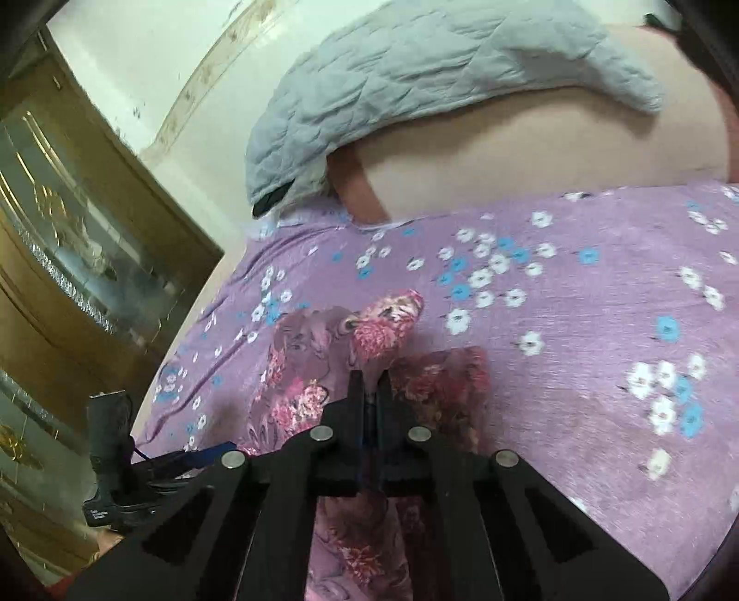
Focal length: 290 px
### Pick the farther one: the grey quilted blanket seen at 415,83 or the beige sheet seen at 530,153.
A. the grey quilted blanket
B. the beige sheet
B.

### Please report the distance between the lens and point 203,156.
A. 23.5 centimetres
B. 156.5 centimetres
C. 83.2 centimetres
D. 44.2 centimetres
C.

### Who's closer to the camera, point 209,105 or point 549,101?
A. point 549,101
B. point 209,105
A.

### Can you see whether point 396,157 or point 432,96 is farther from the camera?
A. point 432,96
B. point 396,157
B.

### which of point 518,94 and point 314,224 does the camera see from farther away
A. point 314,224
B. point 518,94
A.

